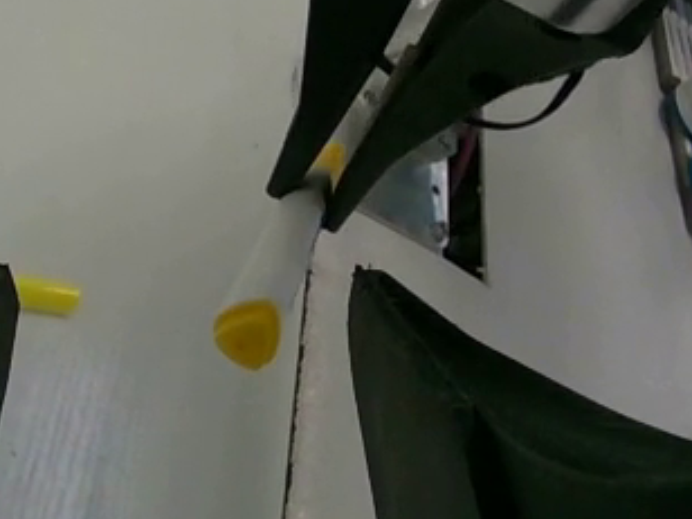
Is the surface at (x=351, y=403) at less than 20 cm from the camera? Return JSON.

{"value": false}

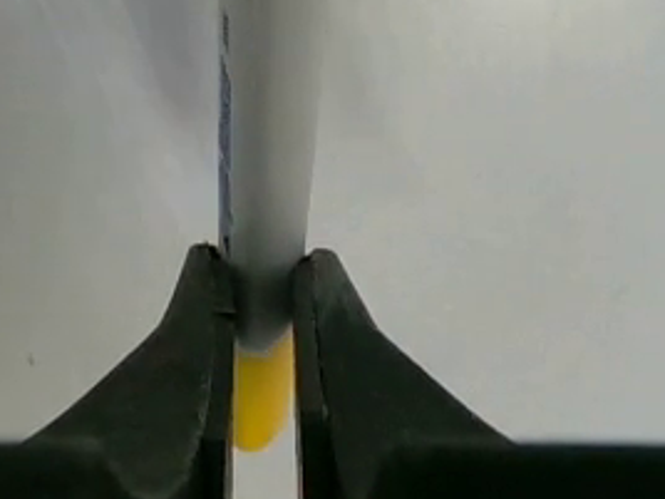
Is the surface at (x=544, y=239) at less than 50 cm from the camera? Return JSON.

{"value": true}

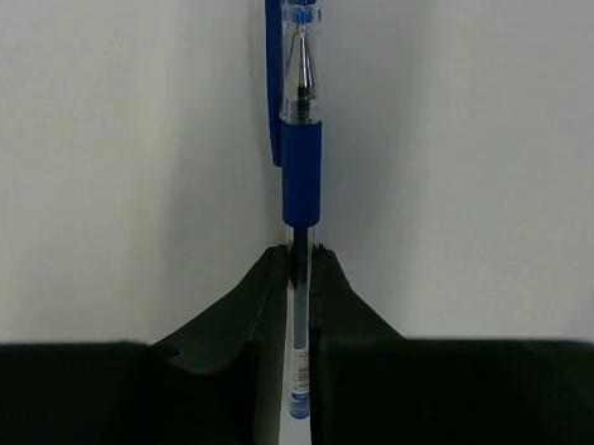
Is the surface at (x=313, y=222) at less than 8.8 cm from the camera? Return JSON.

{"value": false}

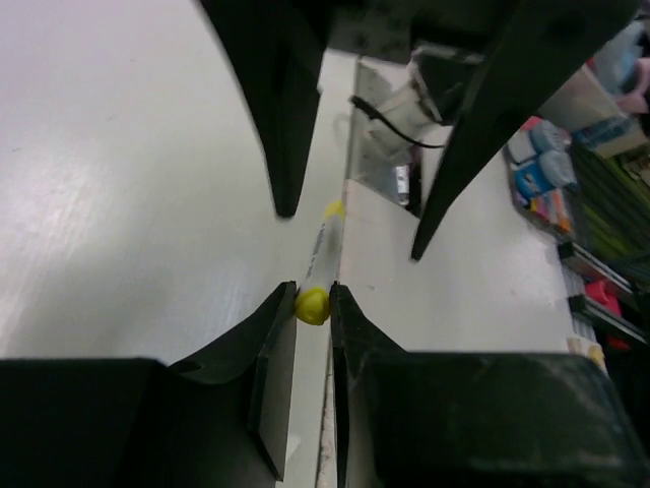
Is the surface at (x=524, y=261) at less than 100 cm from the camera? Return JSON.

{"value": true}

